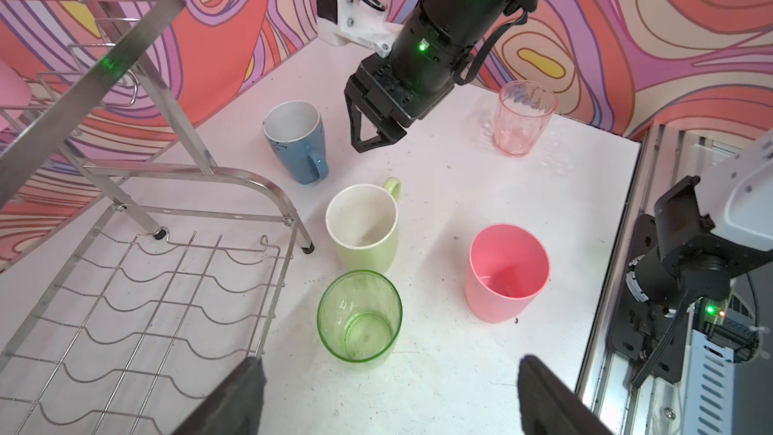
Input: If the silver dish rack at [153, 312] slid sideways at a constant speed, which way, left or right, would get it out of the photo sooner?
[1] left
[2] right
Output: [1] left
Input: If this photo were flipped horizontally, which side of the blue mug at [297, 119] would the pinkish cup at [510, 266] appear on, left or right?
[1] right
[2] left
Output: [2] left
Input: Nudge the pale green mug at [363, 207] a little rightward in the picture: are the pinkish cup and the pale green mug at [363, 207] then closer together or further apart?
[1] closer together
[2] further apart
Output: [1] closer together
